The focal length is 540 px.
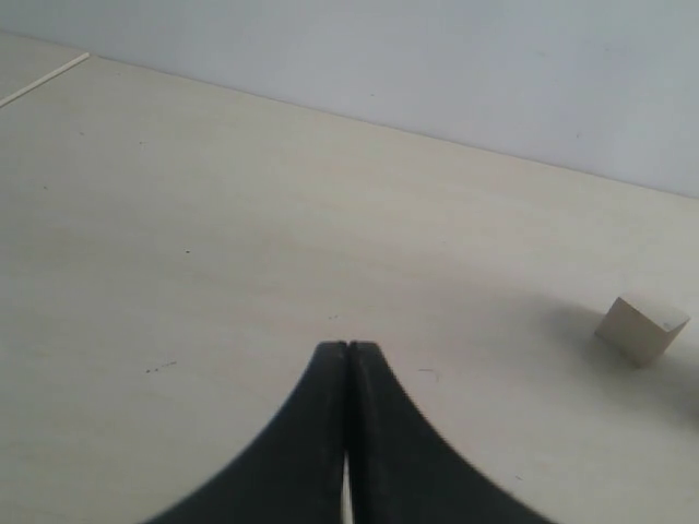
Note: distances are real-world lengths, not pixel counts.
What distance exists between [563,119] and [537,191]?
10.0cm

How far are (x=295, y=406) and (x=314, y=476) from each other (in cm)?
2.0

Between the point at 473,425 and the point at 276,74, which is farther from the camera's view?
the point at 276,74

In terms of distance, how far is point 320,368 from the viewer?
100 mm

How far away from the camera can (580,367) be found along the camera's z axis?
0.391 m

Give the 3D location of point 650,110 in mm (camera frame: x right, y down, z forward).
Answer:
(341, -143, 612)

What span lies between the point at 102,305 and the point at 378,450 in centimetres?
32.8

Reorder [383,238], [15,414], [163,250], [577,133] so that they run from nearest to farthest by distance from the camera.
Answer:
[15,414], [163,250], [383,238], [577,133]

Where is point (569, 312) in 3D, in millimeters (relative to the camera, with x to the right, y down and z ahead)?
(180, 61, 439)

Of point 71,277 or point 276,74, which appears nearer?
point 71,277

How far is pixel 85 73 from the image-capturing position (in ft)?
2.103

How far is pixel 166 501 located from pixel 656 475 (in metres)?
0.283

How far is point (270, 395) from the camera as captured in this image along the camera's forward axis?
1.061 feet

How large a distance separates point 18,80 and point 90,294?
363 mm

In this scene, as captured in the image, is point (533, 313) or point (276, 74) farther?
point (276, 74)

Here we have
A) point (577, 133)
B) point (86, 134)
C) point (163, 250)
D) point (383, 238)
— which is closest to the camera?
point (163, 250)

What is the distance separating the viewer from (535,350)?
39.6cm

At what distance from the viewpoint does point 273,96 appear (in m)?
0.678

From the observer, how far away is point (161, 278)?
0.386 m

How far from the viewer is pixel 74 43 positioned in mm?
686

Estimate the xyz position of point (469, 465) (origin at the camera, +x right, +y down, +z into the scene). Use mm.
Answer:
(16, 31, 73)

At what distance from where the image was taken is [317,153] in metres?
0.585

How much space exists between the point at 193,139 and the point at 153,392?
317 millimetres
